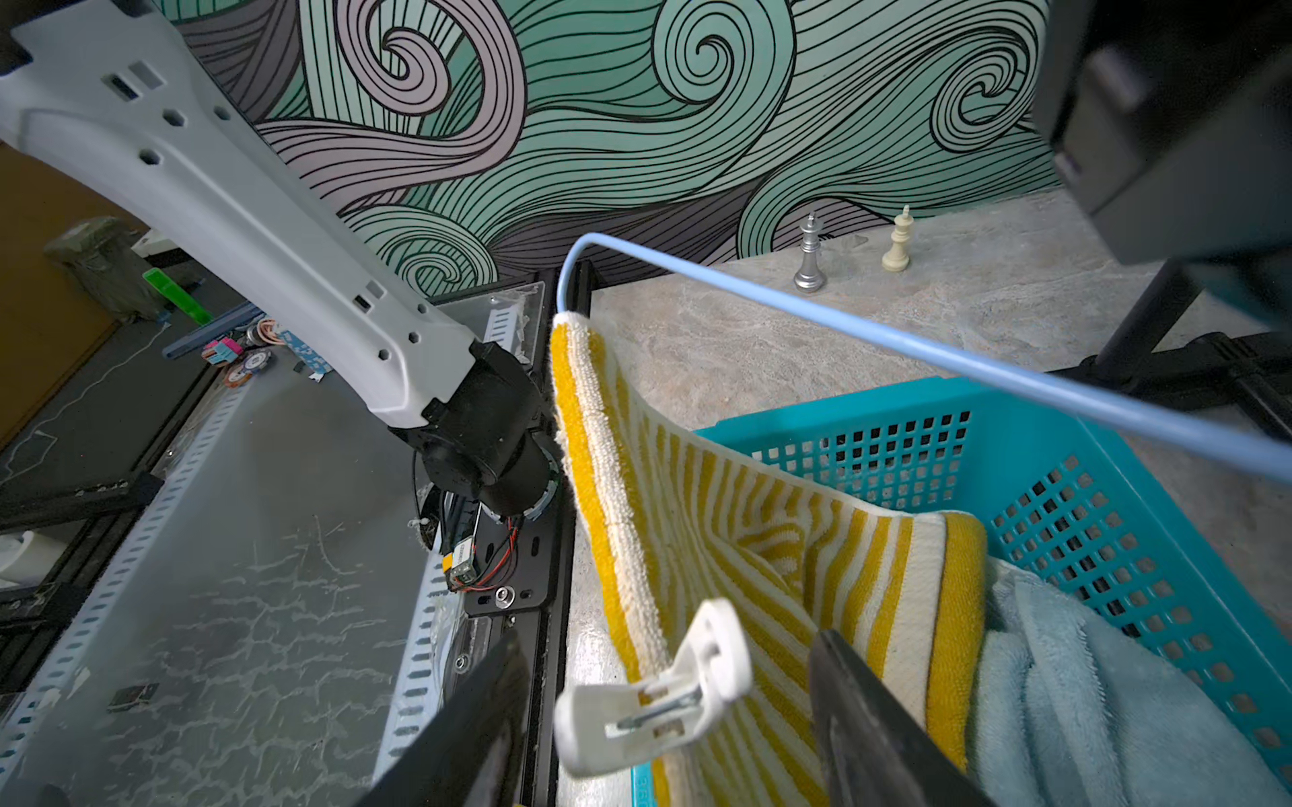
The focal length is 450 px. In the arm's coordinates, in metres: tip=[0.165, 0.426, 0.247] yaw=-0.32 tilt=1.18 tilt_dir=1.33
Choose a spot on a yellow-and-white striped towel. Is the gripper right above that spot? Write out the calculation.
Yellow-and-white striped towel: pixel (881, 595)
Going straight down, the gripper lands at: (660, 657)
Offset right in the image ≈ 0.092 m
Offset up in the image ≈ 0.060 m
Image right, in the arm's axes = (cos(yaw), sin(yaw)) = (cos(-0.32), sin(-0.32)) = (0.949, -0.315)
Image up, in the arm's axes = (-sin(yaw), cos(yaw)) = (0.315, 0.949)
Move = offset right × image right + offset up × image up = 0.092 × (0.949, -0.315) + 0.060 × (0.315, 0.949) = (0.106, 0.028) m
Goal = tip + move = (0.165, 0.426) + (0.106, 0.028) = (0.271, 0.454) m
Distance to move = √(0.106² + 0.028²) = 0.110 m
Lined up (within 0.02 m)? 0.110 ≥ 0.02, so no
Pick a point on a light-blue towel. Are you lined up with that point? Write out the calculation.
Light-blue towel: pixel (1092, 724)
Going straight down, the gripper lands at: (660, 657)
Offset right in the image ≈ 0.143 m
Offset up in the image ≈ 0.002 m
Image right, in the arm's axes = (cos(yaw), sin(yaw)) = (cos(-0.32), sin(-0.32)) = (0.949, -0.315)
Image up, in the arm's axes = (-sin(yaw), cos(yaw)) = (0.315, 0.949)
Move = offset right × image right + offset up × image up = 0.143 × (0.949, -0.315) + 0.002 × (0.315, 0.949) = (0.136, -0.043) m
Goal = tip + move = (0.165, 0.426) + (0.136, -0.043) = (0.301, 0.383) m
Distance to move = √(0.136² + (-0.043)²) = 0.143 m
Lined up (within 0.02 m)? 0.143 ≥ 0.02, so no
